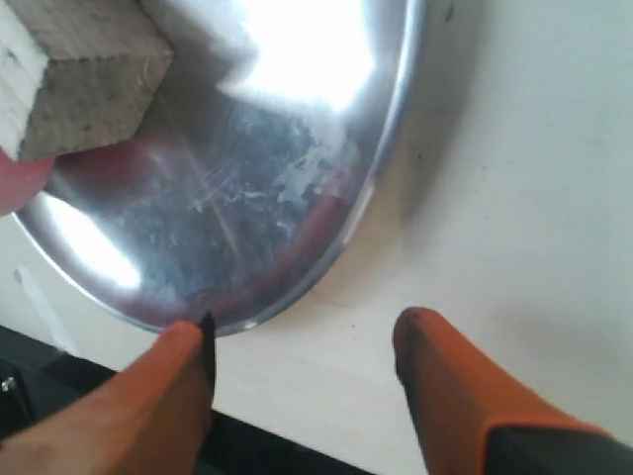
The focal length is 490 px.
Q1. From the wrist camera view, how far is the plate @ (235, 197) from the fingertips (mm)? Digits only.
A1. 76

